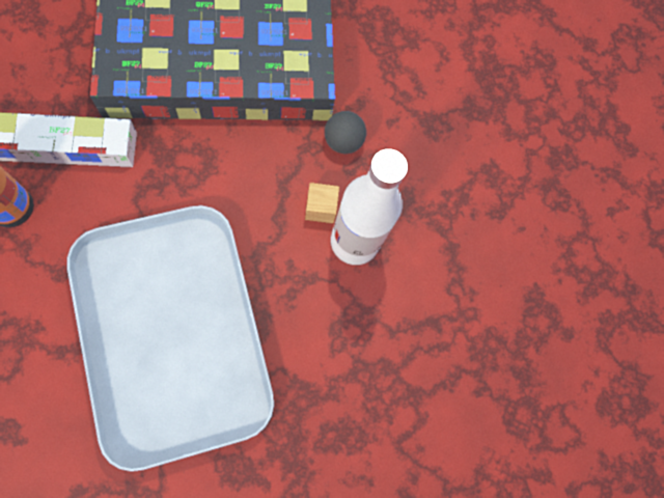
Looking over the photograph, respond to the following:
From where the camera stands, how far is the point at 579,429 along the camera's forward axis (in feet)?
2.329

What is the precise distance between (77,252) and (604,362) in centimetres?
63.5

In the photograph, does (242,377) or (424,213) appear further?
(424,213)

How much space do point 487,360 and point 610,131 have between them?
0.361 metres

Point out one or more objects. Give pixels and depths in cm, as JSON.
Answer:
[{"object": "tray", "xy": [167, 337], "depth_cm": 69.2}, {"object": "bottle", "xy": [369, 210], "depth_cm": 58.1}, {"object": "ball", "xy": [344, 132], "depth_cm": 72.9}, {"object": "block", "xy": [322, 202], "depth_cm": 71.9}]

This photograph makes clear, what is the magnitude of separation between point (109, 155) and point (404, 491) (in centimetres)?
50.8

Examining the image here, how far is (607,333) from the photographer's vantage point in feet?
2.441

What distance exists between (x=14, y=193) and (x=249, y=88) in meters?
0.287

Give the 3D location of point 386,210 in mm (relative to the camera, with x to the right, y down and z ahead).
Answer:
(52, -37, 582)

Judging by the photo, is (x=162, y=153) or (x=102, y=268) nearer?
(x=102, y=268)

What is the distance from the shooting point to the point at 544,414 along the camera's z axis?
27.98 inches

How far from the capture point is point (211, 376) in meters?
0.685

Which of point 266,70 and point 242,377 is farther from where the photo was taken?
point 266,70

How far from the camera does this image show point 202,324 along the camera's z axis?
70.0cm

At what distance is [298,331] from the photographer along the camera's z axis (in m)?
0.711

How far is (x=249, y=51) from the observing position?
74.0cm

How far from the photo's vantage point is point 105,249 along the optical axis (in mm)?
713

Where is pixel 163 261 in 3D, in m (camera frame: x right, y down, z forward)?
(-0.197, 0.015, 0.715)
